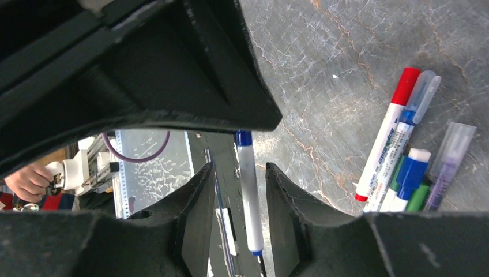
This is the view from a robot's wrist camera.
1. What is the current distance between the fingertips and the purple pen at (461, 132), in inches? Reply in plain English.
Something like 6.4 inches.
